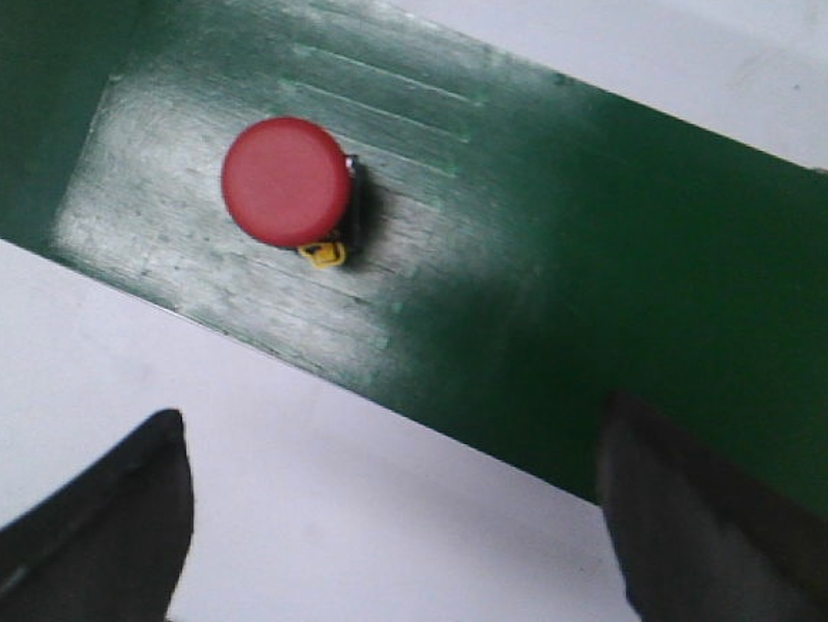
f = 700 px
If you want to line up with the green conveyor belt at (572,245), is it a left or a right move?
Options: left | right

right

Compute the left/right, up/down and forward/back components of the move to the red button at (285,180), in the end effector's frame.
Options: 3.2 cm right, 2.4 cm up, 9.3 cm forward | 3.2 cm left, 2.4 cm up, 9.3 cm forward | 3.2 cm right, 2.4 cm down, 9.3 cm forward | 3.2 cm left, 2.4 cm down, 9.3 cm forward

3.2 cm left, 2.4 cm up, 9.3 cm forward

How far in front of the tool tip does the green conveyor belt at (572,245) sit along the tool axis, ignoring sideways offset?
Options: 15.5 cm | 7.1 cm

15.5 cm

